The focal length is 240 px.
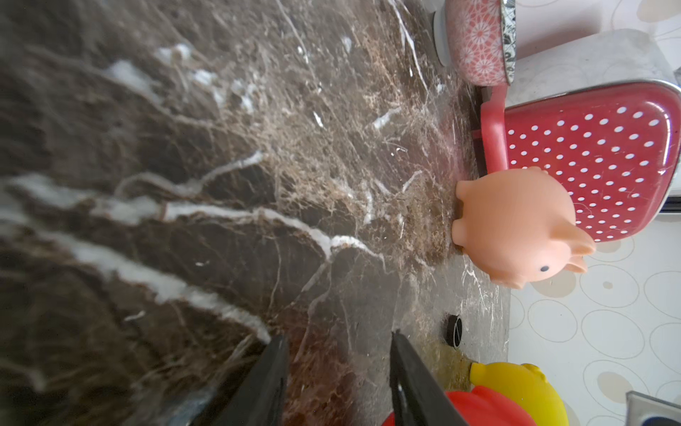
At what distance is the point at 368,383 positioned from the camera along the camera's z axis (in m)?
0.147

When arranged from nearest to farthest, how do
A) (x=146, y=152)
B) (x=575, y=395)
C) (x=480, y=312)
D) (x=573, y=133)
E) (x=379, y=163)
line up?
1. (x=146, y=152)
2. (x=379, y=163)
3. (x=573, y=133)
4. (x=480, y=312)
5. (x=575, y=395)

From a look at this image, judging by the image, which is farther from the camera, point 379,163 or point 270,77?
point 379,163

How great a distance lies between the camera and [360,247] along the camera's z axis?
0.461 feet

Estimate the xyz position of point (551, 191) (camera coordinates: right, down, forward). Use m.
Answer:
(0.206, -0.019, 0.229)

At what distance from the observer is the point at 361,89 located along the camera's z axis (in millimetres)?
141

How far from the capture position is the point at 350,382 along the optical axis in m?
0.134

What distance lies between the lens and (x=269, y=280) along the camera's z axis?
0.095 meters

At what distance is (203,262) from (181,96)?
0.048m

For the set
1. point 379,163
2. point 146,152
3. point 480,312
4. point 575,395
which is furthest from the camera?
point 575,395

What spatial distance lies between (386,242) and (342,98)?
90 millimetres

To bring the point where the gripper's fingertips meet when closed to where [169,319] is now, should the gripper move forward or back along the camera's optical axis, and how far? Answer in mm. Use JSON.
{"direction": "back", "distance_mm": 25}

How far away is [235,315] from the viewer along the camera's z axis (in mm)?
85

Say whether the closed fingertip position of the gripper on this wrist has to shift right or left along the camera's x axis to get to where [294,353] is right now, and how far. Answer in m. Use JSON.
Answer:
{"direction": "left", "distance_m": 0.019}

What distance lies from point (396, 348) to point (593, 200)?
1.346 feet

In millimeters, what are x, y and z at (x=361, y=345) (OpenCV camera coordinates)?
(14, 74, 141)

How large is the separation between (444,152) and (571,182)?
211 mm

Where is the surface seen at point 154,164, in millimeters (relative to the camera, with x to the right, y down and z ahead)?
(-52, -13, 67)

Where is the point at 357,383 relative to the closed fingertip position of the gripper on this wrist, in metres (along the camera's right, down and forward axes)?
(0.012, 0.043, 0.044)

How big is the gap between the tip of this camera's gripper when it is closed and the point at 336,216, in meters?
0.057

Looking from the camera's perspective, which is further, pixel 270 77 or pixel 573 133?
pixel 573 133

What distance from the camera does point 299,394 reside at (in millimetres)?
107

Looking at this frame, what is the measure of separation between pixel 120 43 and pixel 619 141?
1.411ft

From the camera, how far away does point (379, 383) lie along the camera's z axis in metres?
0.157

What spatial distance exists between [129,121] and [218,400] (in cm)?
8.5

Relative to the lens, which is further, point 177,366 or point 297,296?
point 297,296

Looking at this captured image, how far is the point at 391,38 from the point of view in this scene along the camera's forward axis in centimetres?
16.9
